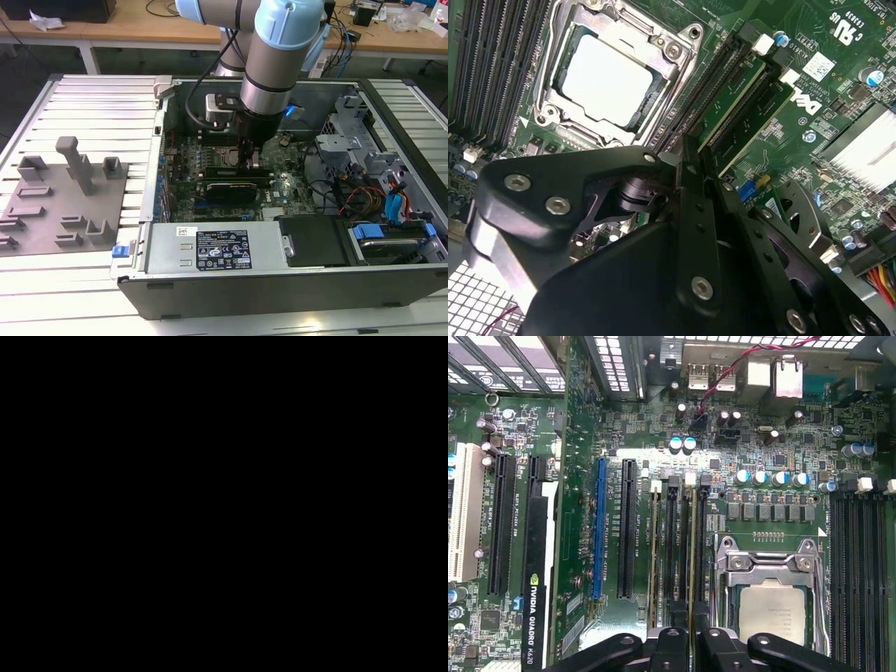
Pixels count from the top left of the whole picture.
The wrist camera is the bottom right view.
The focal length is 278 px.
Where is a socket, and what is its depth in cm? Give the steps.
Position in the image: (772, 599)
Endpoints: (715, 589), (822, 592)
Size in pixels = sqrt((822 - 715)**2 + (592 - 589)**2) = 107 px
Real size ~ 7.2 cm
Depth = focal length * real size / size in pixels = 278 * 7.2 / 107 = 18.7 cm
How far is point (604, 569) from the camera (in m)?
0.183
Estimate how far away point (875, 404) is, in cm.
20.0
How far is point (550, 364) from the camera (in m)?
0.153
